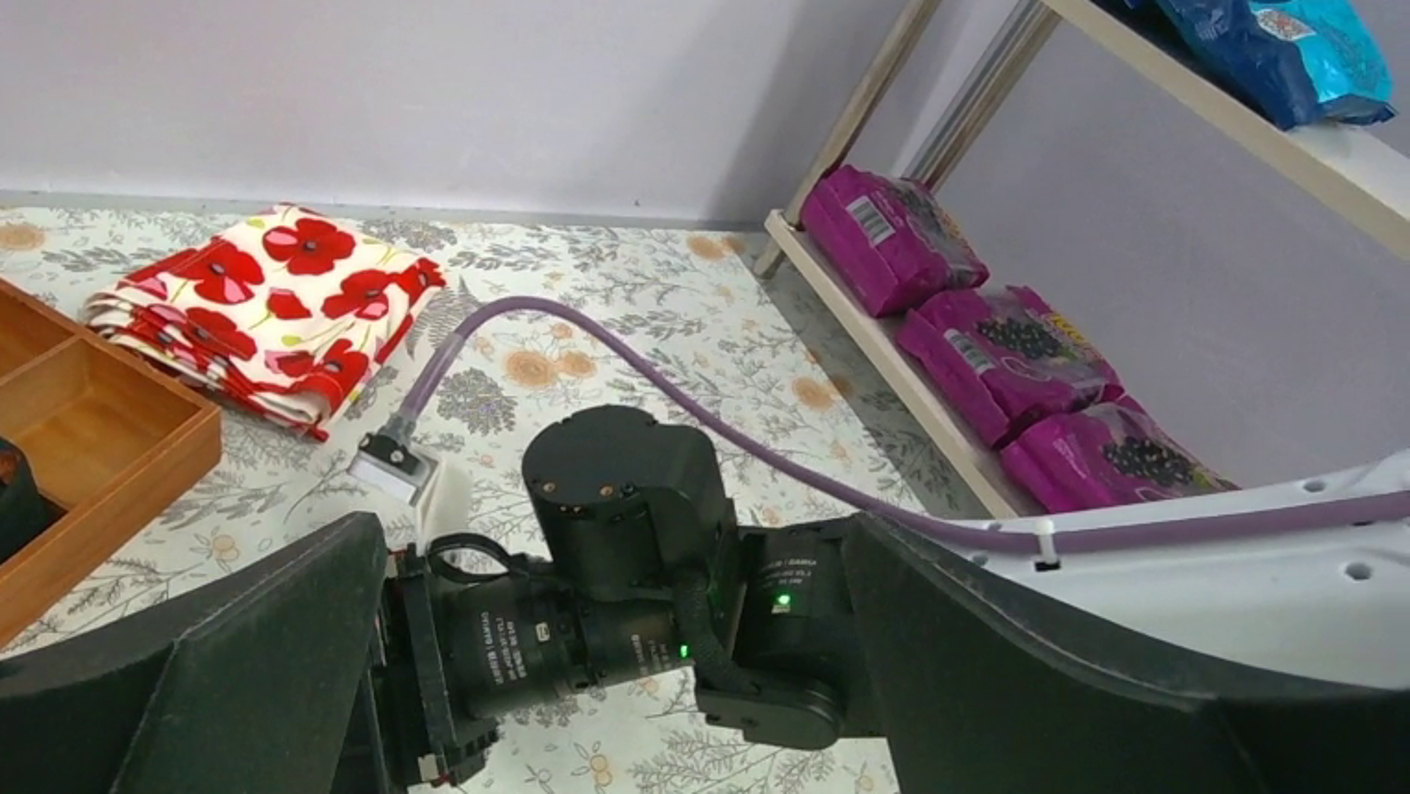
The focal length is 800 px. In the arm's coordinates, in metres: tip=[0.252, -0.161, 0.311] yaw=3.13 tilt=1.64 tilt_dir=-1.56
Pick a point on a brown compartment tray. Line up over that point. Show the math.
Brown compartment tray: at (45, 432)
Spot straight below the gripper: below the image
Offset right in the image ≈ -0.235 m
Offset up in the image ≈ 0.208 m
Image right, in the arm's axes = (cos(yaw), sin(yaw)) = (cos(3.13), sin(3.13)) = (-1.000, 0.012)
Image up, in the arm's axes = (-sin(yaw), cos(yaw)) = (-0.012, -1.000)
Move = offset right * image right + offset up * image up = -0.235 * (-1.000, 0.012) + 0.208 * (-0.012, -1.000) = (0.233, -0.211) m
Goal = tip + move = (0.252, -0.161) + (0.233, -0.211) = (0.485, -0.372) m
Distance to move = sqrt(0.233^2 + (-0.211)^2) = 0.314 m
Lined up before moving (within 0.02 m)? 0.314 >= 0.02, so no
